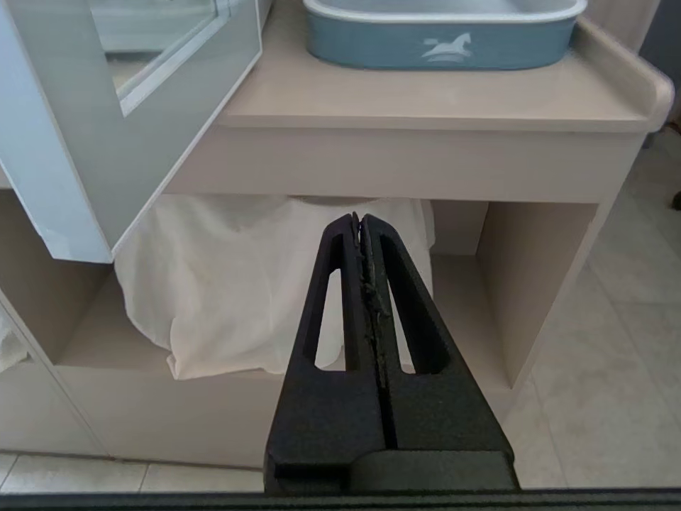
Give me the depth of the spot at pixel <562, 458>.
44.6 in.
Give me the depth of the spot at pixel <631, 79>.
19.0 in.
Give me the depth of the spot at pixel <306, 261>.
27.6 in.
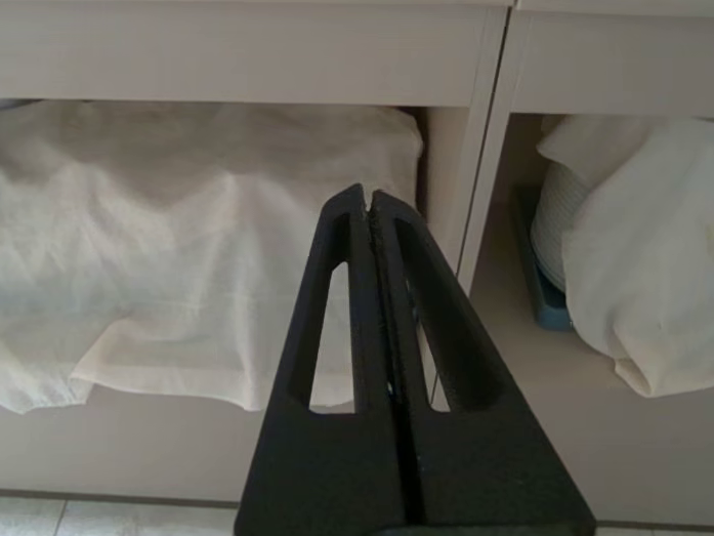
Give me the depth of the spot at pixel <682, 268>.
31.6 in.
Give me the depth of the spot at pixel <661, 360>.
32.7 in.
Give me the depth of the spot at pixel <264, 205>.
30.3 in.
